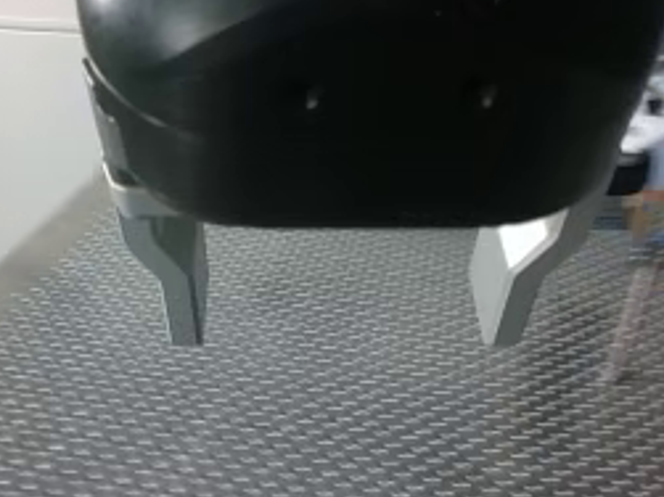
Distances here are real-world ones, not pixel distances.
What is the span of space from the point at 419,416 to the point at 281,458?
0.12 m

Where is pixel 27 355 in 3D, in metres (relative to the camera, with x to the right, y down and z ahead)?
(-0.260, 0.091, 0.669)

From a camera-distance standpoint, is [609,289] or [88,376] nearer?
[88,376]

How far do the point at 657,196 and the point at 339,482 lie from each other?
63.1cm

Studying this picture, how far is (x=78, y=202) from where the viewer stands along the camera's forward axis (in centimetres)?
93.4

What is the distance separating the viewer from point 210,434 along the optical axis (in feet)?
1.95

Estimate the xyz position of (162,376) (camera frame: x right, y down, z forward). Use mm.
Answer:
(-140, 106, 654)

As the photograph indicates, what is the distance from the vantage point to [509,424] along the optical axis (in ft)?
2.04

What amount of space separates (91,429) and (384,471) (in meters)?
0.22

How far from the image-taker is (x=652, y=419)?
0.64 m

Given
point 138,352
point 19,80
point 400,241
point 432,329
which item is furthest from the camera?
point 19,80

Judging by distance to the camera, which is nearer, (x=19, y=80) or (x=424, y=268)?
(x=424, y=268)

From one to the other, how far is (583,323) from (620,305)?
2.17 inches

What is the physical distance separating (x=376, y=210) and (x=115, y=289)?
0.71 metres

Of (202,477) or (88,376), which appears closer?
(202,477)

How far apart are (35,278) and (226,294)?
0.629 ft

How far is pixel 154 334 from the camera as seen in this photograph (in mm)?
706

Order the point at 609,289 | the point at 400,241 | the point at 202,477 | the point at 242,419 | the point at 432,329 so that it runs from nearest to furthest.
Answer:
the point at 202,477
the point at 242,419
the point at 432,329
the point at 609,289
the point at 400,241

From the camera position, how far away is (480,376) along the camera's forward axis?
673 millimetres

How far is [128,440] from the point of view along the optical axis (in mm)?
584

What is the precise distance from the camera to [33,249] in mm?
828

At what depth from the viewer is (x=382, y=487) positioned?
0.56 metres

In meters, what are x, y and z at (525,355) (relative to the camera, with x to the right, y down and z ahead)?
(0.166, 0.093, 0.702)
